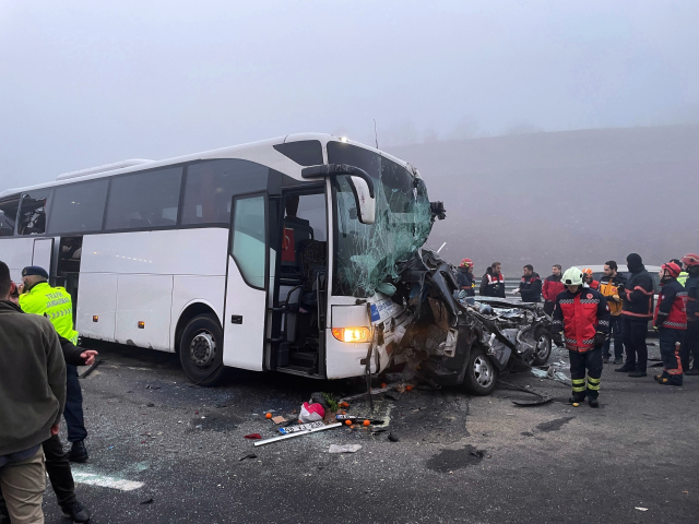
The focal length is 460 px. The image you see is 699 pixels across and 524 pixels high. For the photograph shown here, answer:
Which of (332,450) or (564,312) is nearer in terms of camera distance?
(332,450)

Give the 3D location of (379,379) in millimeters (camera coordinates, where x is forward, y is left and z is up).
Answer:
(6508, -421, -1645)

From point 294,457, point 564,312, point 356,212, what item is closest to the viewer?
point 294,457

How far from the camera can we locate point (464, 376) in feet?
20.2

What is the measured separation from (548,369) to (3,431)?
7662 millimetres

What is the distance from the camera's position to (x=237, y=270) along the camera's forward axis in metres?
6.06

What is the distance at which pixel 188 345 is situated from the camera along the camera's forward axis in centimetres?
671

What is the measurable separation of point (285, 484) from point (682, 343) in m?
7.40

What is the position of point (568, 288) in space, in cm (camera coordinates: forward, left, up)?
(617, -291, -36)

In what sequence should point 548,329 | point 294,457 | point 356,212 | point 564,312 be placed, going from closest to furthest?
1. point 294,457
2. point 356,212
3. point 564,312
4. point 548,329

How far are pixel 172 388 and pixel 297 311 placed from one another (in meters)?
2.29

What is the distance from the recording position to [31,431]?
226 centimetres

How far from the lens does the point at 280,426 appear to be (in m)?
5.04

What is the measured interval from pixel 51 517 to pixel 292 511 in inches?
64.0

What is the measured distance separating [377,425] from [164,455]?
215 centimetres

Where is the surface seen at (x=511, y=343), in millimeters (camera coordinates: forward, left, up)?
(6867, -2398, -1203)

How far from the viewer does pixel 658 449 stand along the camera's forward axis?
4441 millimetres

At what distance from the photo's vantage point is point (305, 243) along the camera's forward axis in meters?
6.12

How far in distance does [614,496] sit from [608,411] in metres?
2.64

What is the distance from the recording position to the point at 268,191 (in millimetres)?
5918

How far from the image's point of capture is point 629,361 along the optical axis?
799cm

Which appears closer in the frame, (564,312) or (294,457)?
(294,457)

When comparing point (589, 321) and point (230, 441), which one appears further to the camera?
point (589, 321)
